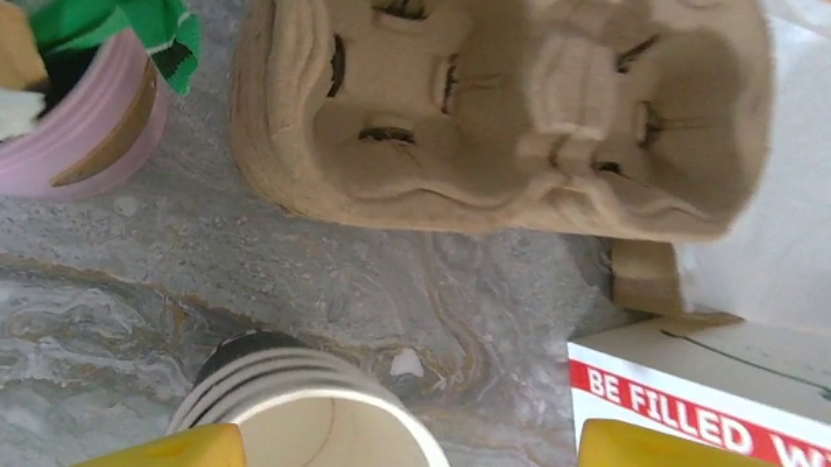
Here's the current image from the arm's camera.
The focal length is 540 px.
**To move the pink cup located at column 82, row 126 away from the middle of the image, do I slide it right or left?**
left

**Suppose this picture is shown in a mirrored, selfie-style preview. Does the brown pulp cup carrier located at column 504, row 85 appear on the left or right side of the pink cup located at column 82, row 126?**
left

